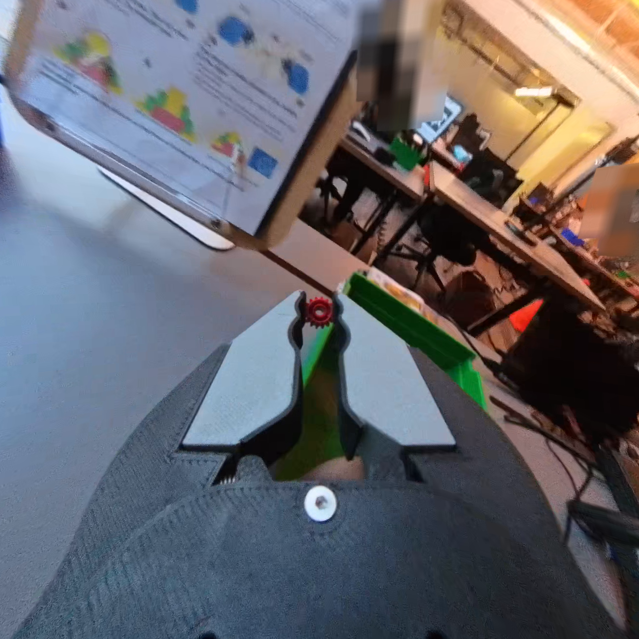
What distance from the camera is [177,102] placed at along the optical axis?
0.985ft

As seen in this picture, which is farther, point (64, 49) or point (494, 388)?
point (494, 388)

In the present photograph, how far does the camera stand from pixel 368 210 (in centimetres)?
285.9

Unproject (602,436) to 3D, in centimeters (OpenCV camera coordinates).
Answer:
(64.3, 26.7, 61.0)

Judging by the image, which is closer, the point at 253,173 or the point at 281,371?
the point at 281,371

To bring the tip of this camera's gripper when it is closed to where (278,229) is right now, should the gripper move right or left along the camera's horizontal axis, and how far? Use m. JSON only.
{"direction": "left", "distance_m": 0.053}

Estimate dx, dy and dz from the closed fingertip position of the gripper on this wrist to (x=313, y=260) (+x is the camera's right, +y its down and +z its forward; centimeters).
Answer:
(-1.2, -9.9, 35.9)

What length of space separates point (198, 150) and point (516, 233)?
1917 millimetres

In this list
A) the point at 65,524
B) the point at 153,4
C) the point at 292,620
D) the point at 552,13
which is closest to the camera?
the point at 292,620

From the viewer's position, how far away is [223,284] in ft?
1.221

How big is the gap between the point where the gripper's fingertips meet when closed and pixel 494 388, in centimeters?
55.1

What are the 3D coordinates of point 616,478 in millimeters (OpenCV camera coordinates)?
(576, 308, 521)

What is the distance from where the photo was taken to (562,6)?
13.175ft

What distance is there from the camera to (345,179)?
87.69 inches

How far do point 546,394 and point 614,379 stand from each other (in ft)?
0.565

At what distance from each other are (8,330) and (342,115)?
0.392 meters

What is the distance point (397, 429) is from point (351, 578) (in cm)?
3.2

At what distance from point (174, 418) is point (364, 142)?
5.921 feet

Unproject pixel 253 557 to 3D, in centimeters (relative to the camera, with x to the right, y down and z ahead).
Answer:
(-1.1, 3.8, 4.3)

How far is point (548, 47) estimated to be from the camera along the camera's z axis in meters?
4.178

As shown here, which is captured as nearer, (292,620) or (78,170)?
(292,620)

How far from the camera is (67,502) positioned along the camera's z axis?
0.609ft

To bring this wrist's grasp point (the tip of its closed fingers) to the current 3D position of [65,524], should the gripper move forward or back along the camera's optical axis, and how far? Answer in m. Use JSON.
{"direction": "forward", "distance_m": 0.027}

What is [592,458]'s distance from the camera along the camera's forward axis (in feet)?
1.870

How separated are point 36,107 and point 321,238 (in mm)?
427

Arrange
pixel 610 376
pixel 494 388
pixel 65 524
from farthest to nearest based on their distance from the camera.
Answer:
pixel 610 376, pixel 494 388, pixel 65 524

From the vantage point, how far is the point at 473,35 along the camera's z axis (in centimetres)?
422.1
